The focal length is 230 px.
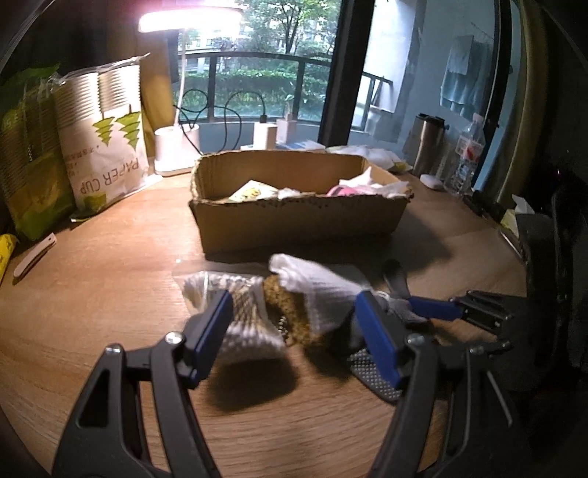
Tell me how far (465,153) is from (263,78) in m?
0.55

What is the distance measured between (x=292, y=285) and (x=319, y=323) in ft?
0.11

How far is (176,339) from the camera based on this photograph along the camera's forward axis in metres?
0.07

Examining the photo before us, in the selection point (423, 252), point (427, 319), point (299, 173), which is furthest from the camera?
point (299, 173)

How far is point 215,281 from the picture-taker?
15.9 centimetres

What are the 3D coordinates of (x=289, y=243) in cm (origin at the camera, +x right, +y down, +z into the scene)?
(-0.4, 0.7, 24.8)

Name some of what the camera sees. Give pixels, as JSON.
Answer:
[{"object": "cotton-swab bag", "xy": [235, 313]}]

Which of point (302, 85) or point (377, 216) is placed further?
point (302, 85)

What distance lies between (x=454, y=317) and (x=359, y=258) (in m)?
0.13

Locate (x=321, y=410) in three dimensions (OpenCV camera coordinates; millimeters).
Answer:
(21, 124, 125)

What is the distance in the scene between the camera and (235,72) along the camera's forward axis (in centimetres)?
45.5

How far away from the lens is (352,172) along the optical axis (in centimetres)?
35.2

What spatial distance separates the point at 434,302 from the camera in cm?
16.9

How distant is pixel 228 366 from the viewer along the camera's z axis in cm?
14.3

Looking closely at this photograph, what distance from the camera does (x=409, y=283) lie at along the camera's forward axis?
23.0 cm

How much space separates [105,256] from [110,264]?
1.8 centimetres

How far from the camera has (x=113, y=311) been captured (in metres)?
0.15

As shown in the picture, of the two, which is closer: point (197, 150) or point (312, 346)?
point (312, 346)
